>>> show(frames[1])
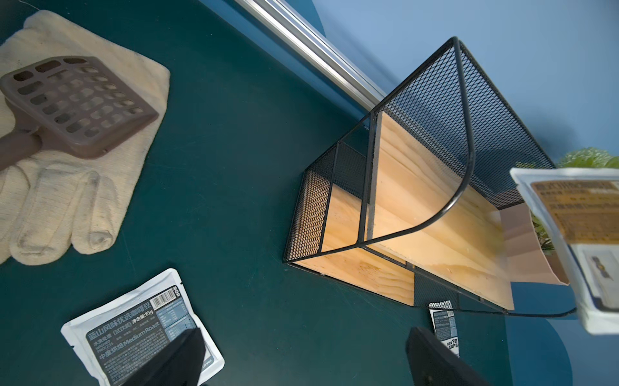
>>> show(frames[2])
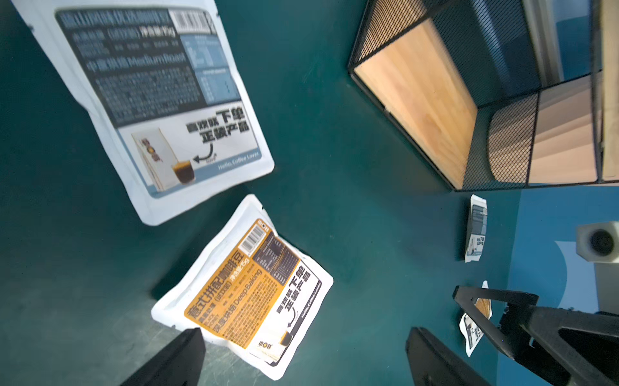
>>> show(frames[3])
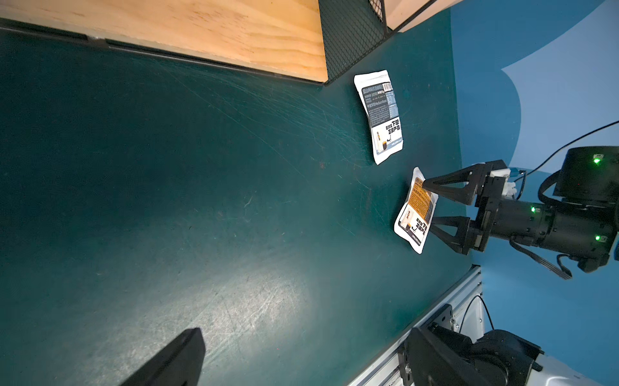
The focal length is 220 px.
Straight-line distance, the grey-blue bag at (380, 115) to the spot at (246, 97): 20.6 cm.
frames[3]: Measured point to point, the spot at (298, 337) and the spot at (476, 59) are 64.4 cm apart.
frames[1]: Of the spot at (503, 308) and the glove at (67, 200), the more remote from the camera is the spot at (503, 308).
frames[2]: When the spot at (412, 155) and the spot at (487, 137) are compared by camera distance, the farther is the spot at (487, 137).
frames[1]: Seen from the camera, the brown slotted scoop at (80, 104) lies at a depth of 22.0 cm.
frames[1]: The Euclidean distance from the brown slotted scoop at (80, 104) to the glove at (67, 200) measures 9.3 cm.
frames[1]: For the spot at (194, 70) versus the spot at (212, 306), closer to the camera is the spot at (212, 306).
